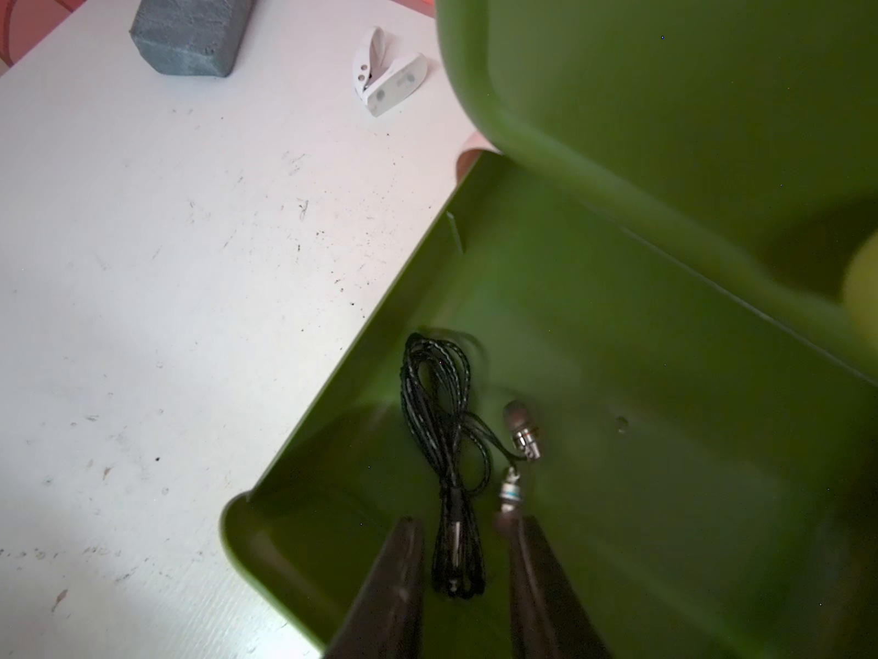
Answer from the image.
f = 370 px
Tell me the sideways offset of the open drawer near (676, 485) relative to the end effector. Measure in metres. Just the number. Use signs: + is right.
0.081
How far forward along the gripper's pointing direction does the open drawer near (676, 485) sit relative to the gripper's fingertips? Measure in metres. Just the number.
0.044
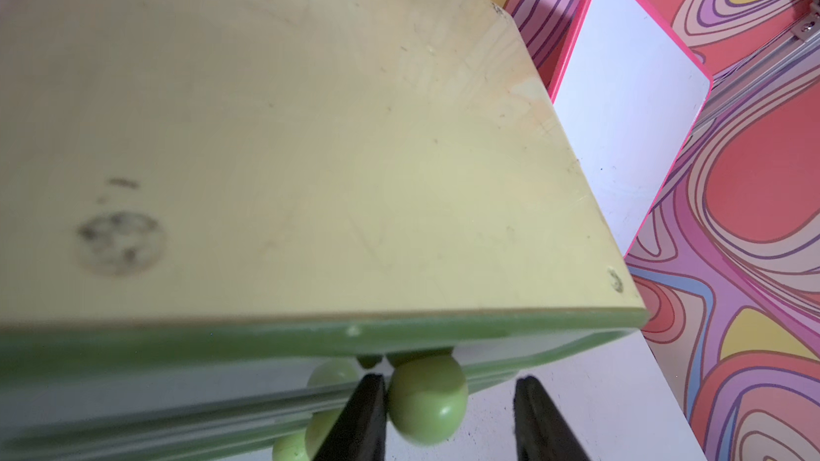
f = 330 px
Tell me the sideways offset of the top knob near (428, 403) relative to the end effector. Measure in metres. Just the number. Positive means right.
-0.008
